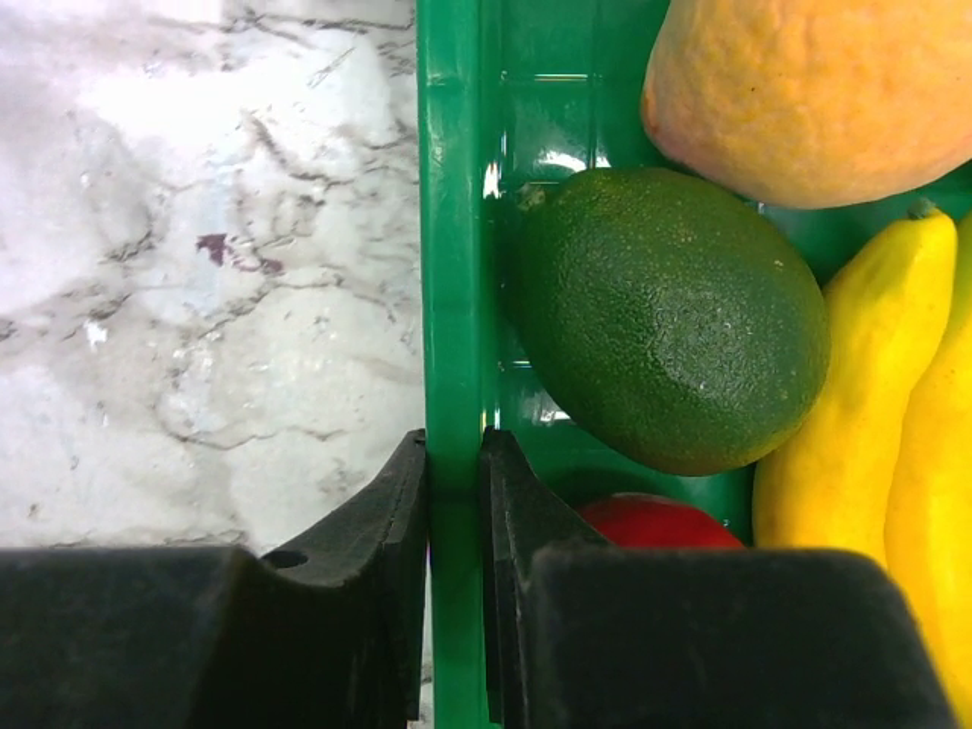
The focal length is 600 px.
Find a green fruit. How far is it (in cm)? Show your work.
Location: (670, 315)
Edges: (525, 223), (806, 411)
Size in the image = sqrt((806 - 525)**2 + (411 - 223)**2) = 338 px
True size ~ 7.4 cm
Depth = focal length * true size / size in the image = 600 * 7.4 / 338 = 13.1 cm
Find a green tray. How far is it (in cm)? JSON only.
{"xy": [527, 82], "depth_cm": 15.9}
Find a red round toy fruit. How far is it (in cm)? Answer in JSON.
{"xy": [632, 520], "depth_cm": 15.6}
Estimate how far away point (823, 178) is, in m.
0.12
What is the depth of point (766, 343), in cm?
12.2
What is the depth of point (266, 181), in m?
0.17
